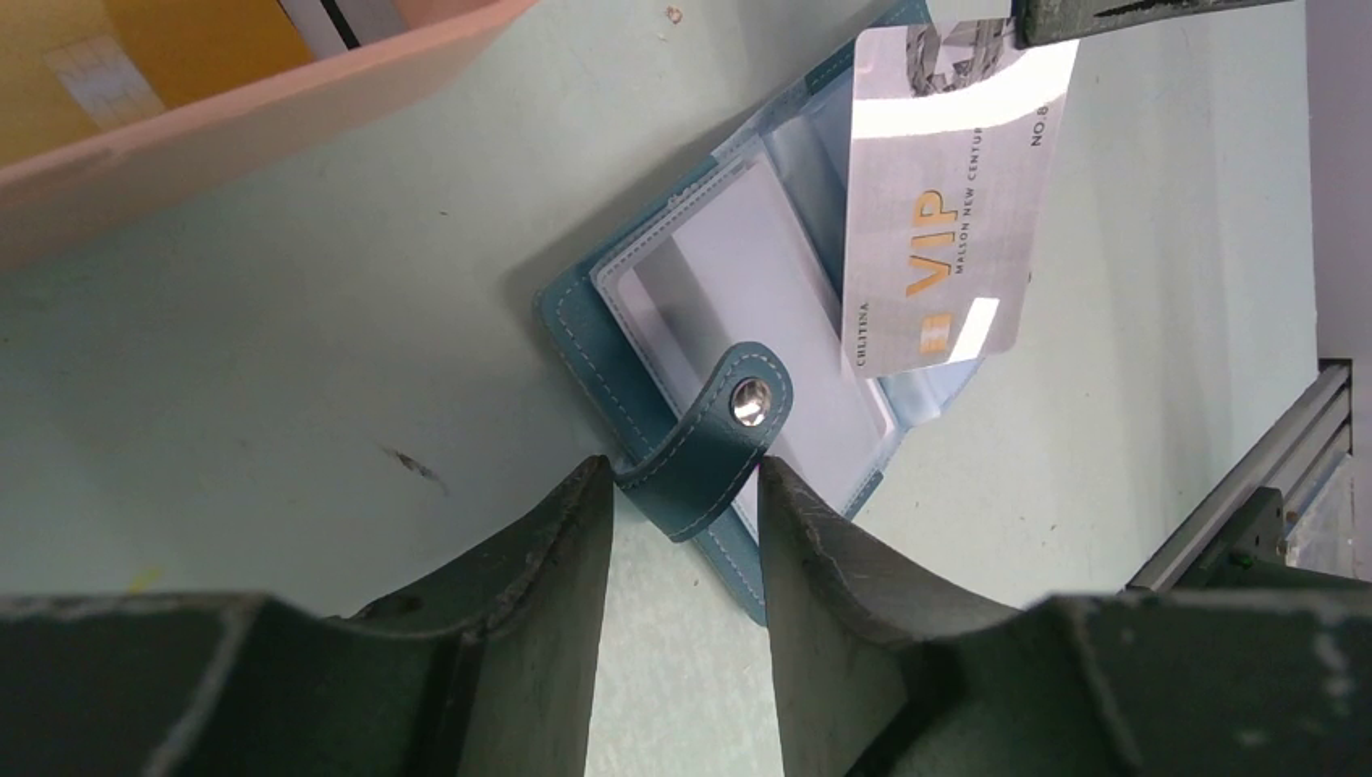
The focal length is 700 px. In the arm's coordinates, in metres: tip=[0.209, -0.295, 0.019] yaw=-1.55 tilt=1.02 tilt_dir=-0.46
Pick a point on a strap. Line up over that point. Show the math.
Strap: pixel (688, 478)
Where the gripper would land: (682, 473)
Gap right in the picture ≈ -0.005 m
Gap up in the picture ≈ 0.001 m
Picture right, in the arm's axes = (cos(yaw), sin(yaw)) = (cos(-1.55), sin(-1.55)) = (0.021, -1.000)
Picture up, in the arm's axes = (-sin(yaw), cos(yaw)) = (1.000, 0.021)
Move = gap right × picture right + gap up × picture up = -0.005 × (0.021, -1.000) + 0.001 × (1.000, 0.021) = (0.001, 0.005) m
New position = tip + move = (0.209, -0.295) + (0.001, 0.005) = (0.210, -0.290) m
Distance to move = √(0.001² + 0.005²) = 0.005 m
Lined up to begin with (within 0.02 m)? 0.005 < 0.02, so yes
